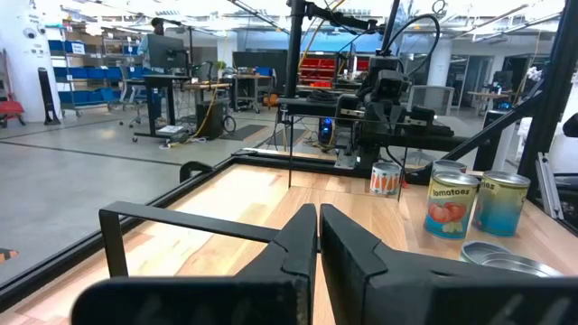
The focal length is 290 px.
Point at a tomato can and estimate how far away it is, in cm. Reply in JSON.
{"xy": [386, 171], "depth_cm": 63.9}
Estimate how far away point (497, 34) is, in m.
4.229
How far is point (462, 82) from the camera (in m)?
4.521
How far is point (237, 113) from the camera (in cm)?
573.7
